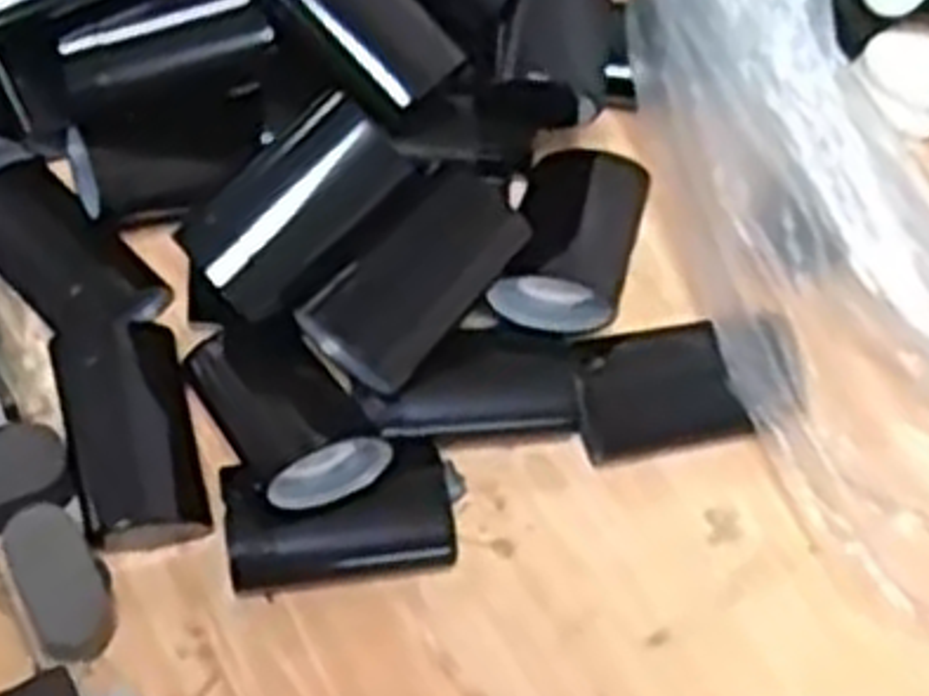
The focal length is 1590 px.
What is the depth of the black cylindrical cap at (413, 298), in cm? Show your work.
Edge pixels: (329, 368), (506, 192)
Physical size: about 6.5 cm
Apparent size = sqrt((506 - 329)^2 + (368 - 192)^2) = 250 px
Depth = focal length * physical size / apparent size = 1590 * 6.5 / 250 = 41.3 cm
